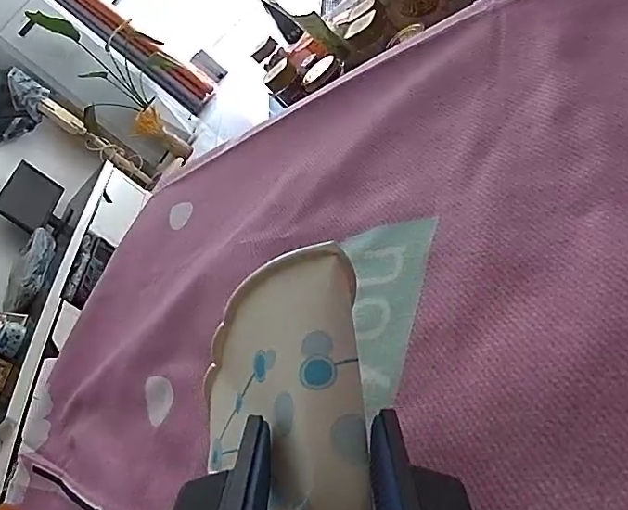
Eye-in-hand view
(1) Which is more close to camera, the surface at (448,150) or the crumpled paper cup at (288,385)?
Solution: The crumpled paper cup at (288,385)
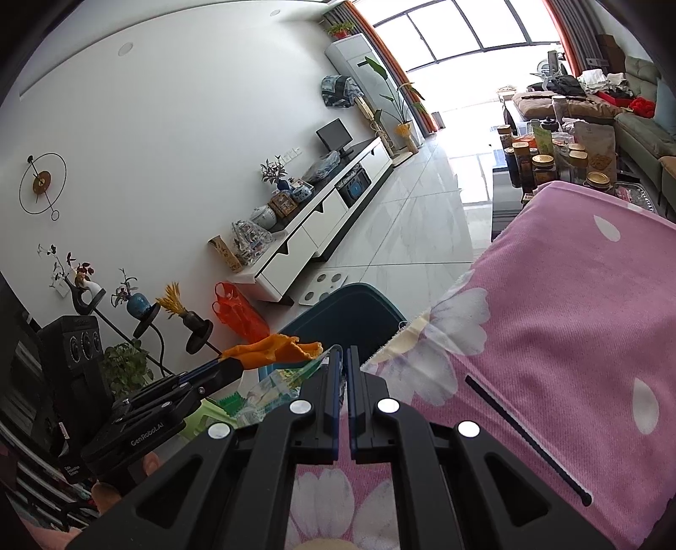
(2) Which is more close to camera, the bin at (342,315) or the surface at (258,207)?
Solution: The bin at (342,315)
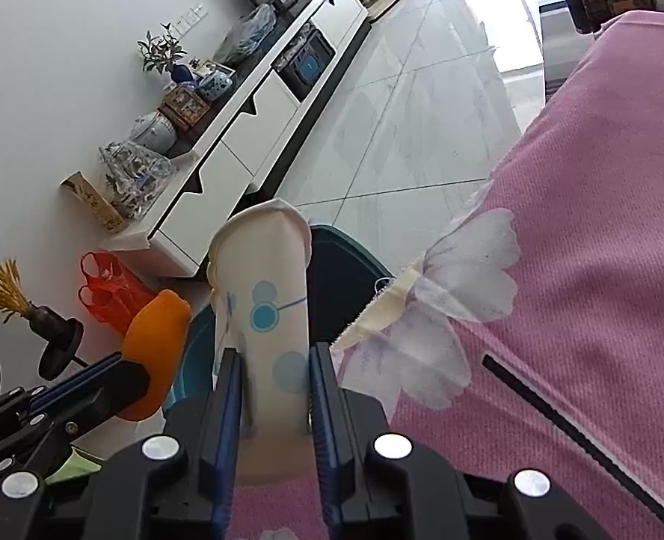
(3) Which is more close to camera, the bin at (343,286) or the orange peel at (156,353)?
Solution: The orange peel
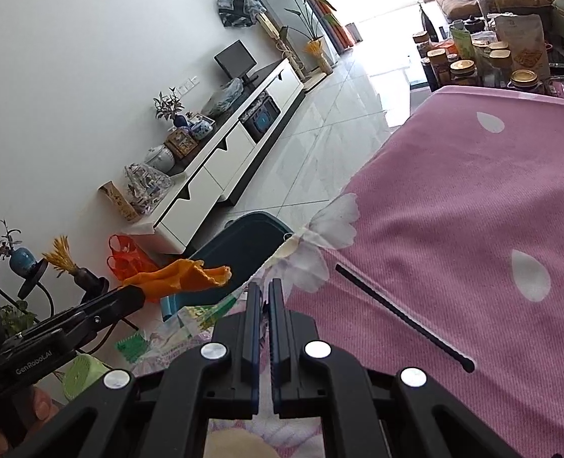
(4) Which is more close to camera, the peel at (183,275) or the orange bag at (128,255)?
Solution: The peel
